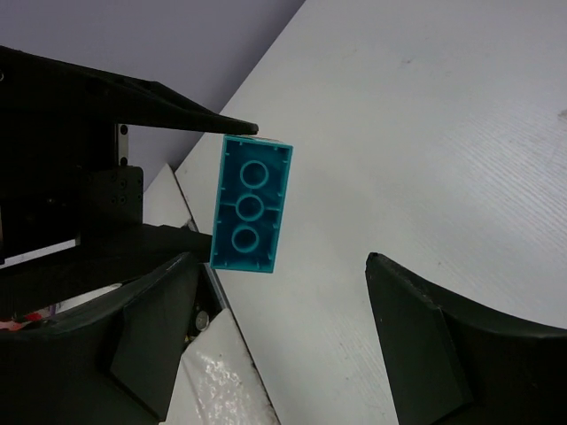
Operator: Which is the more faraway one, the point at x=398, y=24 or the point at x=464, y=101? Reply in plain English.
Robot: The point at x=398, y=24, by depth.
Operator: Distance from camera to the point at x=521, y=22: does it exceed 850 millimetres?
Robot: No.
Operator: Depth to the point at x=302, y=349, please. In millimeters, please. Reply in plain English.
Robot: Maybe 422 millimetres.
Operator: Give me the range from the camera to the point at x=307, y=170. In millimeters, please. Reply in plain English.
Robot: Close to 504 millimetres.
